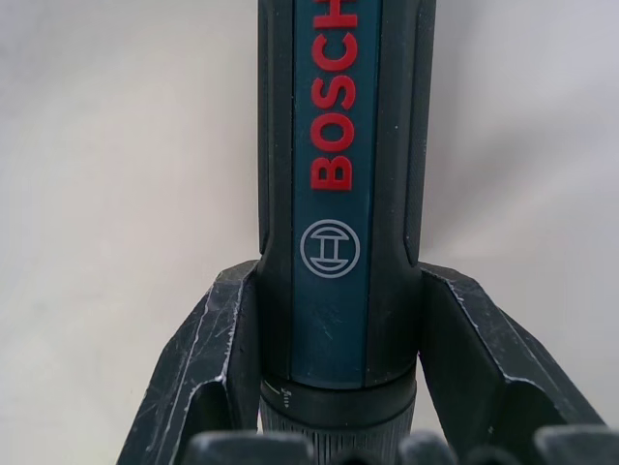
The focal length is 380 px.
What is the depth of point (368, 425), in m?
0.08
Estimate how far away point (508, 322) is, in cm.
6.6
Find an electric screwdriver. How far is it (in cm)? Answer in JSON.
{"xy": [344, 67], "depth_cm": 6.6}
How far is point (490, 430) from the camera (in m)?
0.06
